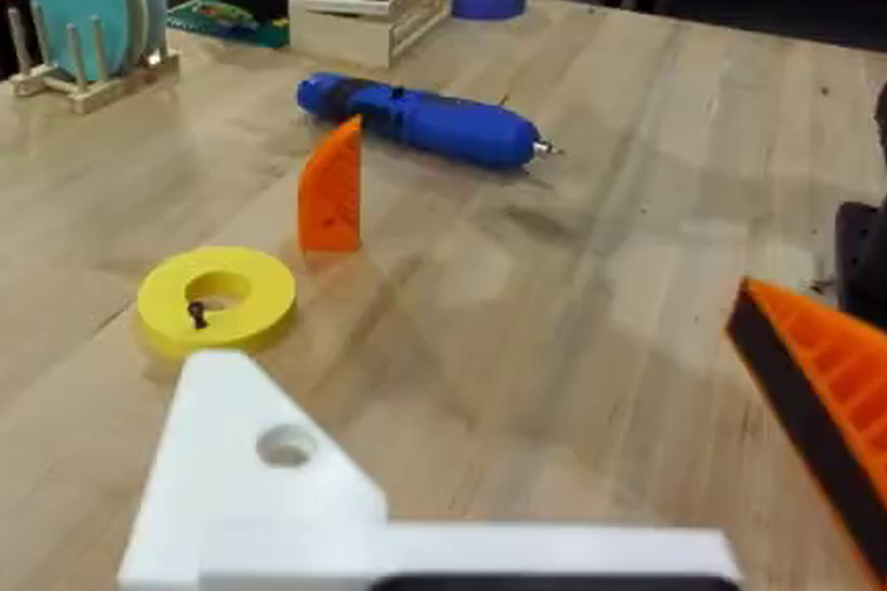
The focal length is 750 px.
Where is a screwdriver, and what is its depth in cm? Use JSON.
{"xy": [478, 133], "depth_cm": 56.4}
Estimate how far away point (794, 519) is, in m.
0.34
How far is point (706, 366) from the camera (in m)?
0.41
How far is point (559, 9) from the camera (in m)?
0.92
